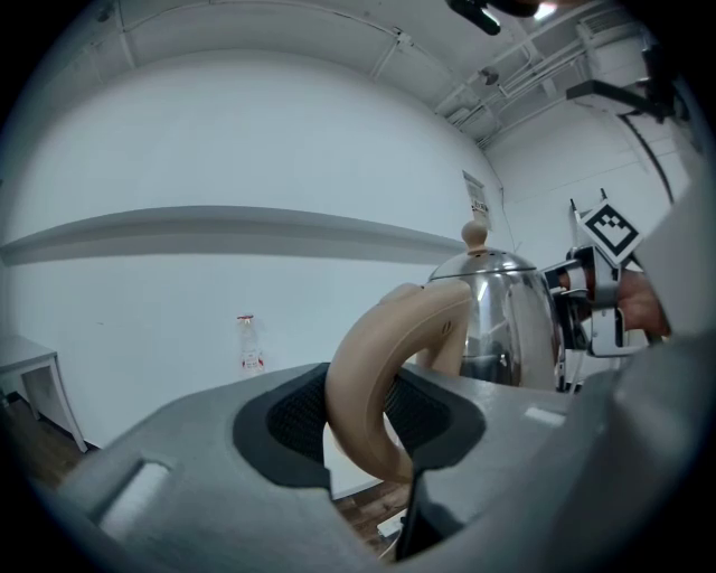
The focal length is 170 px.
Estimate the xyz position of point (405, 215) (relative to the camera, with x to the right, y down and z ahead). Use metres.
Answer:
(0.259, -0.389, 0.872)

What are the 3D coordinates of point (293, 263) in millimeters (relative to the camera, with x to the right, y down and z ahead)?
(-307, -106, 767)

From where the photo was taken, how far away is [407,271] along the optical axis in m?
1.056

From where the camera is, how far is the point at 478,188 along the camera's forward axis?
4.704ft

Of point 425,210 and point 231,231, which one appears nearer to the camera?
point 231,231

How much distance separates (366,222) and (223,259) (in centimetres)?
68.5

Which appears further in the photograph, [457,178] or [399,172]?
[457,178]

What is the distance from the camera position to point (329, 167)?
2.314 ft

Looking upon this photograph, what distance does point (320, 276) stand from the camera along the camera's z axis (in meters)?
0.818

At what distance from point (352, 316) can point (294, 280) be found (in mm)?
346

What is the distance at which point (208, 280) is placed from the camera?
0.596 meters

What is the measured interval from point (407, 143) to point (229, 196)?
46.40 inches

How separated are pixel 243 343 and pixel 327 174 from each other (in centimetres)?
85.6

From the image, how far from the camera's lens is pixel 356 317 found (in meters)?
0.881

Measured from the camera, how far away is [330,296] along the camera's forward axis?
2.729 feet

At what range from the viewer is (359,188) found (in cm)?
76.4

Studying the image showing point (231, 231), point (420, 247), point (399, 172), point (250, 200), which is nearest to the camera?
point (250, 200)

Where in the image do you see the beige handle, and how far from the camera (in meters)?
[375, 382], 0.086 meters
